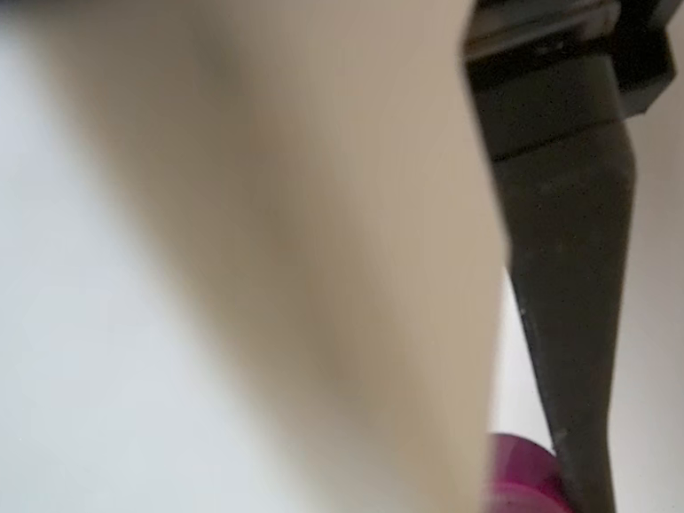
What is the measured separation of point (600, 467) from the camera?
9.4 cm

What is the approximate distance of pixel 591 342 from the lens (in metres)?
0.09

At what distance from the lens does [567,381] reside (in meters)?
0.09

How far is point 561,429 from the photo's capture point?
0.306 feet

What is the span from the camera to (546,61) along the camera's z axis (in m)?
0.09

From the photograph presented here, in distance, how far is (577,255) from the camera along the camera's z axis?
0.284 ft

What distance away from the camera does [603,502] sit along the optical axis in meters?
0.10

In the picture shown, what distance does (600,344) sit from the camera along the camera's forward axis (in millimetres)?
89

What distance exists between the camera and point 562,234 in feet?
0.28
